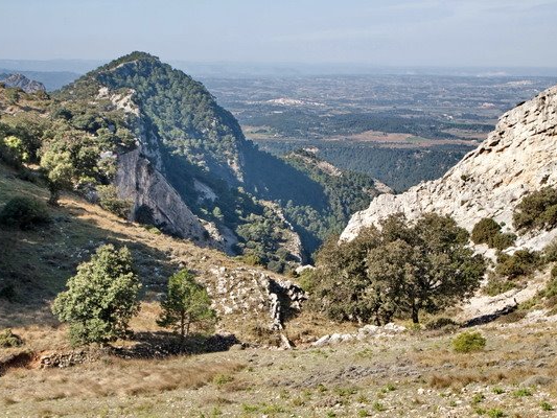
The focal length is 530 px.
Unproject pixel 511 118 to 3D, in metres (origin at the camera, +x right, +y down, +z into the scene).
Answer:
(31.19, -12.10, 71.23)

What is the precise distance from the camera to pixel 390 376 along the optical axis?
23.1m

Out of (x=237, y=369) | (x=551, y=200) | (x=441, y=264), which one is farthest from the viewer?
(x=551, y=200)

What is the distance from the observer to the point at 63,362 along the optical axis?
31.4 metres

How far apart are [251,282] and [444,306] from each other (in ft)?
57.0

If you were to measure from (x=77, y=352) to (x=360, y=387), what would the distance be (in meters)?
18.2

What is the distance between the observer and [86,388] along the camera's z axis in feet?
85.3

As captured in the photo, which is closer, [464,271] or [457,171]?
[464,271]

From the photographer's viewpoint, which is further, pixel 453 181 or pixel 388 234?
pixel 453 181

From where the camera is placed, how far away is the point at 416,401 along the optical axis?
19135 millimetres

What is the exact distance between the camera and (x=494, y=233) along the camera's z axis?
5507cm

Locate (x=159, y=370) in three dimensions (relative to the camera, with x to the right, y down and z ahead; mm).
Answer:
(-6375, 8645, 28695)

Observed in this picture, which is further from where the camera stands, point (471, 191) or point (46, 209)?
point (471, 191)

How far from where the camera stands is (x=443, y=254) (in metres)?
37.3

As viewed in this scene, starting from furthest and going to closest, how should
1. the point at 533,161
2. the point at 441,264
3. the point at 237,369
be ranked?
the point at 533,161
the point at 441,264
the point at 237,369

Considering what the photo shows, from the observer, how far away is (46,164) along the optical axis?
7285cm

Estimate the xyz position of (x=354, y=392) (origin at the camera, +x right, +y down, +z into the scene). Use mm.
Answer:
(3103, 7456, 21702)

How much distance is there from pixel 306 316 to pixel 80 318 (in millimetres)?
19462

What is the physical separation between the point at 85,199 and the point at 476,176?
2085 inches

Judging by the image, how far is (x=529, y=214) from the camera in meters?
53.6

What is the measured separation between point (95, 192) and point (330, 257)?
4728cm

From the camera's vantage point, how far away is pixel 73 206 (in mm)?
63359

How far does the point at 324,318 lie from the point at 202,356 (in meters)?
14.4
